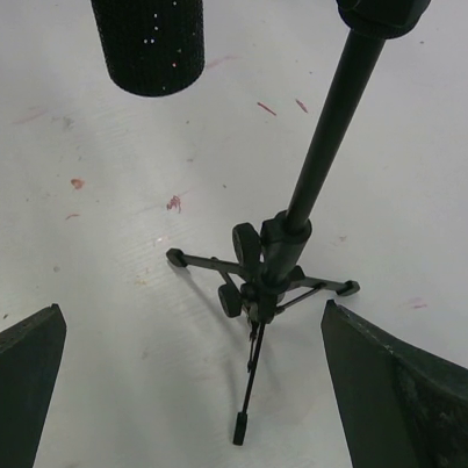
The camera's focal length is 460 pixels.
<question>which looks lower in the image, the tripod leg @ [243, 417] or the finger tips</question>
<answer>the tripod leg @ [243, 417]</answer>
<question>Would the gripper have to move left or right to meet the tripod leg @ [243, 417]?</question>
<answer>right</answer>
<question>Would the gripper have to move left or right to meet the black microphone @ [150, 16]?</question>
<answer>left</answer>
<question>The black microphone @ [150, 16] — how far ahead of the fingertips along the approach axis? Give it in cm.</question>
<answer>6.2 centimetres</answer>
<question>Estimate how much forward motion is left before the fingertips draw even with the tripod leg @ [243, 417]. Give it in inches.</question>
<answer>1.7 inches</answer>
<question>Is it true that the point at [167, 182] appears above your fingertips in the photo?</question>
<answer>yes</answer>
